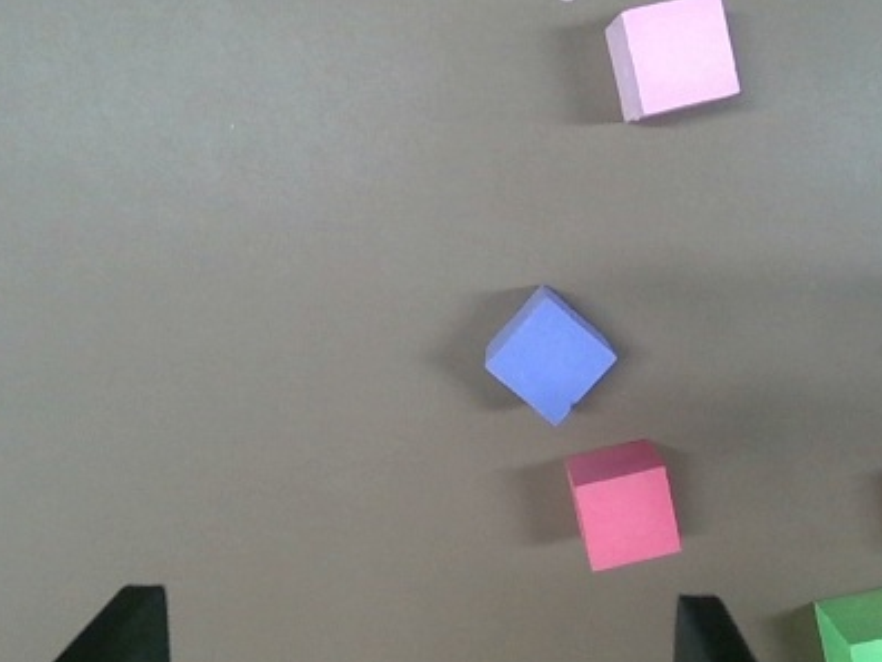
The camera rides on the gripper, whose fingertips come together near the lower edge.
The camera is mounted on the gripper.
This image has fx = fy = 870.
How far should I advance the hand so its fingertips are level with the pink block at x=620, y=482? 380 millimeters
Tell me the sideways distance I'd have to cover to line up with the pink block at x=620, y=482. 101 millimeters to the right
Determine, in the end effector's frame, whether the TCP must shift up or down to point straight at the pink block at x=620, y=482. down
